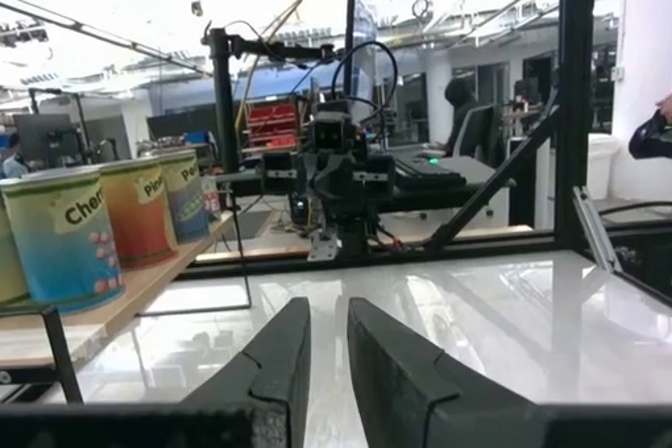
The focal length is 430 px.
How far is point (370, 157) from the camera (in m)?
0.578
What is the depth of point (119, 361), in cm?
53.8
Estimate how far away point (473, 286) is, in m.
0.614
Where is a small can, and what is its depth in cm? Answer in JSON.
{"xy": [56, 204], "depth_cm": 28.5}
